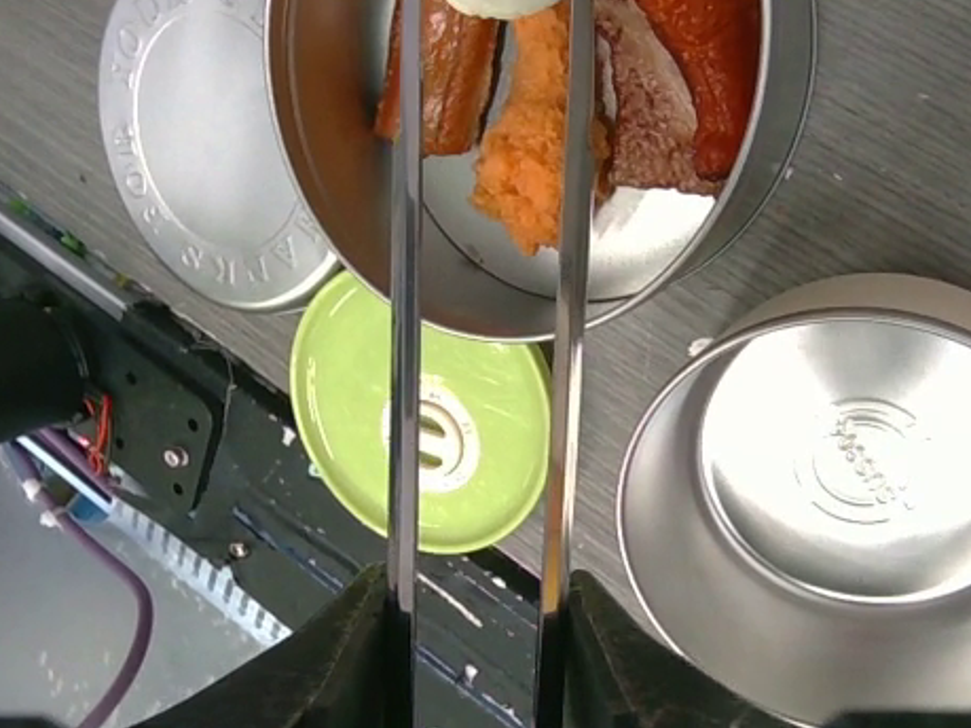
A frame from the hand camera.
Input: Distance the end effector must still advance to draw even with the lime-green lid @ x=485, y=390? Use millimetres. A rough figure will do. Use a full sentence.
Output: The approach depth from the fingertips to the lime-green lid @ x=485, y=390 is about 134 millimeters.
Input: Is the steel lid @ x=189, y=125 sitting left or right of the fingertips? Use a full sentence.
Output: In this image, the steel lid @ x=189, y=125 sits on the gripper's left.
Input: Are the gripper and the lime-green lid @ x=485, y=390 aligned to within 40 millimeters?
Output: no
